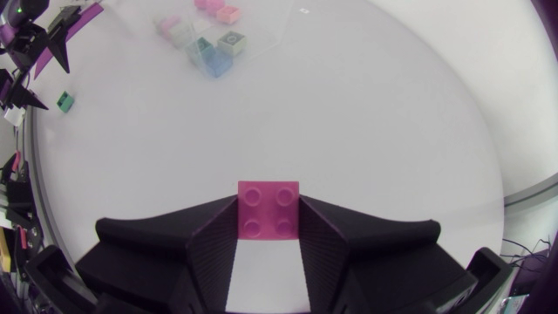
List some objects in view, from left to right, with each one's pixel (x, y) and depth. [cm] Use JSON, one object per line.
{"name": "blue toy brick", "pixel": [217, 64], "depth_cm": 23.8}
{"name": "green toy brick", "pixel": [233, 42], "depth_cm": 22.7}

